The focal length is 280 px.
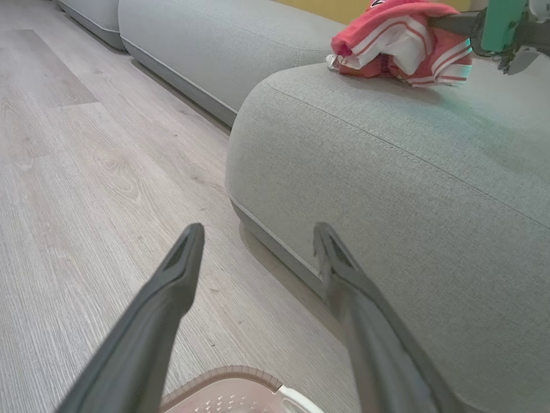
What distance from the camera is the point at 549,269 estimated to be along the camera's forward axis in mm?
259

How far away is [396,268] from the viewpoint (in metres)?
0.341

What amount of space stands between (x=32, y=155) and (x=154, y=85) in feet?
2.123

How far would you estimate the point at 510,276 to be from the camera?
0.272 meters

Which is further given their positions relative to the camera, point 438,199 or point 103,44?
point 103,44

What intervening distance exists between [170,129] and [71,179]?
0.360 meters

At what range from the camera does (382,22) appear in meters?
0.354

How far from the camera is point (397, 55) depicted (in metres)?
0.370

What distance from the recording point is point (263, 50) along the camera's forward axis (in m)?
0.719

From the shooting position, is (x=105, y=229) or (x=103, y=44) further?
(x=103, y=44)

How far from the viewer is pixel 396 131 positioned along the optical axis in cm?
33.8

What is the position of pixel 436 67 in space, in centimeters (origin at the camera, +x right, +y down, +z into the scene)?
(21.4, -18.4, 36.3)

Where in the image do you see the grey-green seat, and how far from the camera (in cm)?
[417,190], 30.7 cm

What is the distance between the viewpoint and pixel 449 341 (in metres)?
0.326

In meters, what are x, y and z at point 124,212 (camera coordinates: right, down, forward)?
(-0.341, 0.013, 0.620)

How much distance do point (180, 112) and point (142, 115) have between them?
0.139 meters

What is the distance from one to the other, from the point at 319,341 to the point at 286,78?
0.443 m
